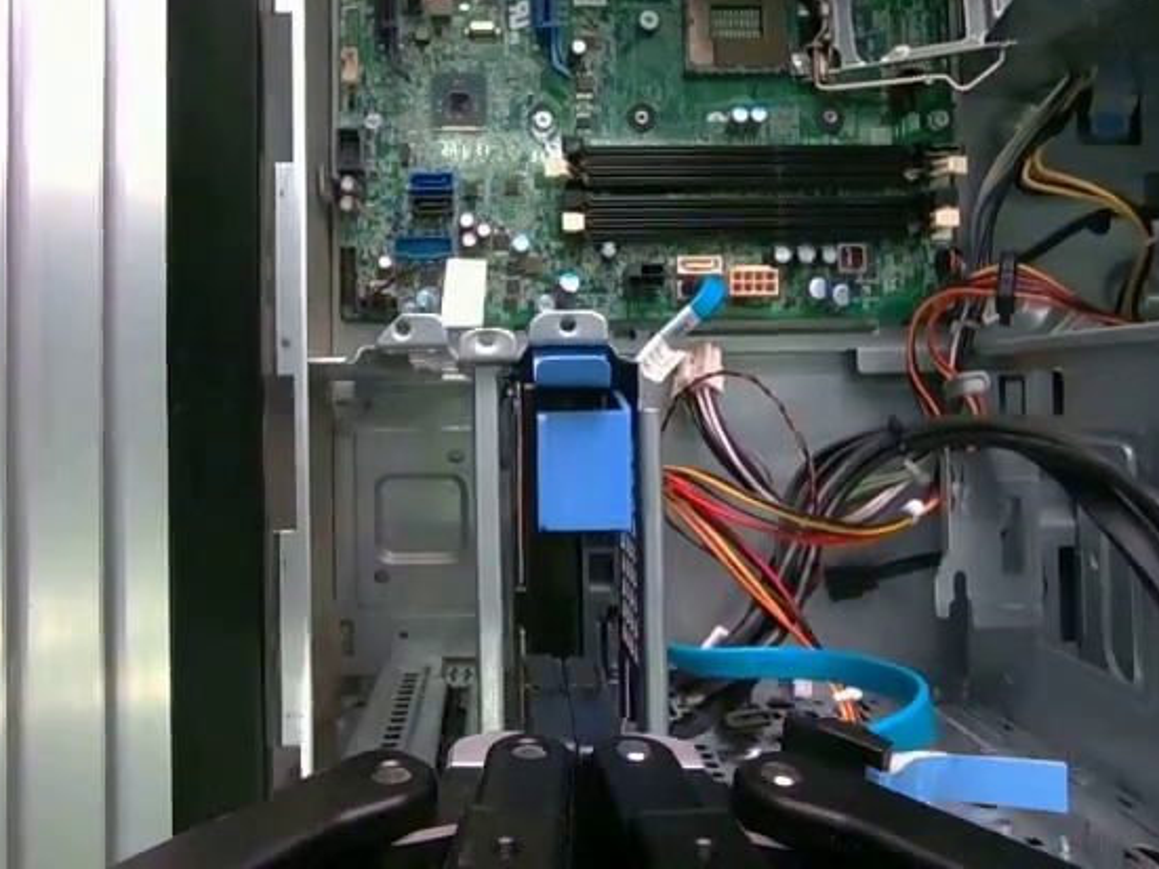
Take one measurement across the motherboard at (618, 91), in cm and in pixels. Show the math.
True size ~ 24.2 cm
Edge pixels: (338, 90), (954, 94)
Size in pixels = sqrt((954 - 338)**2 + (94 - 90)**2) = 616 px
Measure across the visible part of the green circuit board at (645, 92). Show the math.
True size ~ 23.9 cm
Edge pixels: (337, 92), (947, 92)
Size in pixels = 947 - 337 = 610 px
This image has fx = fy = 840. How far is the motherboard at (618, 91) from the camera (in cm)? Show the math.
Distance = focal length * true size / size in pixels = 840 * 24.2 / 616 = 33.0 cm
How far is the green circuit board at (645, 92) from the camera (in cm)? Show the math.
Distance = focal length * true size / size in pixels = 840 * 23.9 / 610 = 32.9 cm
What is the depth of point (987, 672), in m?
0.31
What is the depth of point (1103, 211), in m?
0.33
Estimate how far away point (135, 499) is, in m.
0.34
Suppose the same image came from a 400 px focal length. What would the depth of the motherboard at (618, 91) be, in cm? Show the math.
Distance = focal length * true size / size in pixels = 400 * 24.2 / 616 = 15.7 cm
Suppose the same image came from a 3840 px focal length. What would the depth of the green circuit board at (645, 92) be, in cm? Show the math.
Distance = focal length * true size / size in pixels = 3840 * 23.9 / 610 = 150.5 cm
